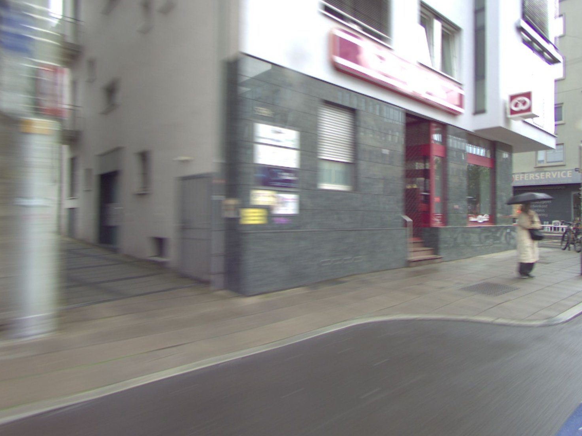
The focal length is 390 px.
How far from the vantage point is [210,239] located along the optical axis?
733 centimetres

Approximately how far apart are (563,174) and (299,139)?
96.9 feet

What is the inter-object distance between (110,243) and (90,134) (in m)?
3.81

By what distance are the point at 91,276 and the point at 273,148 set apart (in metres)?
4.47

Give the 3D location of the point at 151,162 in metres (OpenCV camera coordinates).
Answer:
(-3.40, -1.31, 9.47)

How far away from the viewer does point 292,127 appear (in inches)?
290

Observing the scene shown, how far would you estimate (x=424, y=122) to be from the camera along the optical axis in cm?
1175

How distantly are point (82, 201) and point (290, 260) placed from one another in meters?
10.6

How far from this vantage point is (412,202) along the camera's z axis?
1102 cm

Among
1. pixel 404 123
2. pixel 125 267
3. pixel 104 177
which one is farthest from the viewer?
pixel 104 177

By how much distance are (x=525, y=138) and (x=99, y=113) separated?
48.9 feet

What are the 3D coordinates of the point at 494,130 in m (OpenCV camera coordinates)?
(6.64, -2.77, 13.00)

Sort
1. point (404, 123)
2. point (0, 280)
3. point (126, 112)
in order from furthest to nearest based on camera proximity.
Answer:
point (404, 123) → point (126, 112) → point (0, 280)

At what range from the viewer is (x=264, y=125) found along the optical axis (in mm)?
6895

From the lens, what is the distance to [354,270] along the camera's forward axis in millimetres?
8377

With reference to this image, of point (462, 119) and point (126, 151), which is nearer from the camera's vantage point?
point (126, 151)

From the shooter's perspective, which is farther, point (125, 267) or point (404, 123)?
point (404, 123)

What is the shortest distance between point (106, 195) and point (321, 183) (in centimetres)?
848

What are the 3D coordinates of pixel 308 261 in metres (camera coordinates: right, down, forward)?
(0.32, 0.78, 7.43)

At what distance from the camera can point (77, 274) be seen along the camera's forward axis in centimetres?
811

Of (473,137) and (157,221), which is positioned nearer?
(157,221)

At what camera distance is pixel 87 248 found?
12.3m

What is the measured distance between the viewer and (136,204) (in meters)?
10.2
